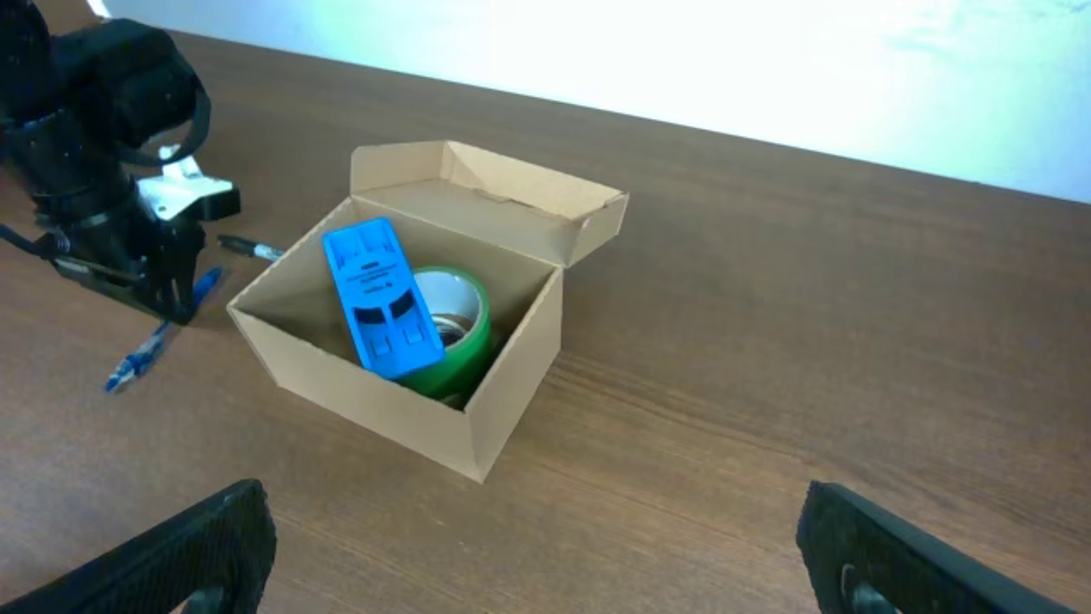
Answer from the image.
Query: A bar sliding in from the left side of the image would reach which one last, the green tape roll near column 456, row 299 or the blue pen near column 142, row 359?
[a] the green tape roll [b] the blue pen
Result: a
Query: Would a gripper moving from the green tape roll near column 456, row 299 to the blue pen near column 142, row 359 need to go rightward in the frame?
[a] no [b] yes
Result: a
